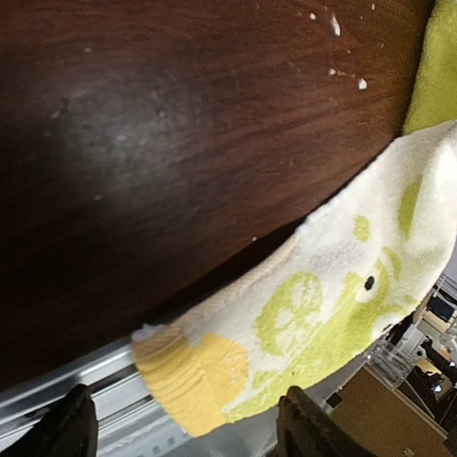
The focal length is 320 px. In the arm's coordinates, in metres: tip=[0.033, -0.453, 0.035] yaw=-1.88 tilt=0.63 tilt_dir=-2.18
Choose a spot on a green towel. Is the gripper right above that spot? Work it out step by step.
Green towel: pixel (446, 102)
Going straight down, the gripper lands at: (170, 382)
Error right in the image ≈ 0.176 m
Error up in the image ≈ 0.088 m
Image right, in the arm's axes = (cos(yaw), sin(yaw)) = (cos(-1.88), sin(-1.88)) = (-0.304, -0.953)
Image up, in the arm's axes = (-sin(yaw), cos(yaw)) = (0.953, -0.304)
Move = error right · image right + error up · image up = 0.176 · (-0.304, -0.953) + 0.088 · (0.953, -0.304) = (0.030, -0.194) m
New position = tip + move = (0.033, -0.453) + (0.030, -0.194) = (0.063, -0.647) m
Distance to move = √(0.030² + (-0.194)²) = 0.196 m
Lined up (within 0.02 m)? 0.196 ≥ 0.02, so no
